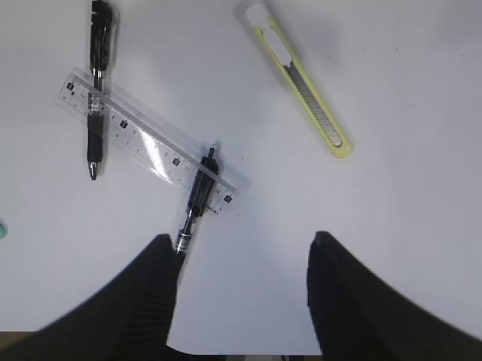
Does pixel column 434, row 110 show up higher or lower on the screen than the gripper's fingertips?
higher
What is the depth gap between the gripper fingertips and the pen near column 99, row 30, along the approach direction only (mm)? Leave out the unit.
197
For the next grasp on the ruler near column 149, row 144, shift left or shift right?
left
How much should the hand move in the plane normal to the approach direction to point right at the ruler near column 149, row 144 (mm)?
left by 67 / down by 31
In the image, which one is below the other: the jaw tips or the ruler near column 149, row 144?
the jaw tips
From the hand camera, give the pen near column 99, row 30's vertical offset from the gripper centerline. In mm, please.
up by 51
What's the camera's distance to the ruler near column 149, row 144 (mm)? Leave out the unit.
289
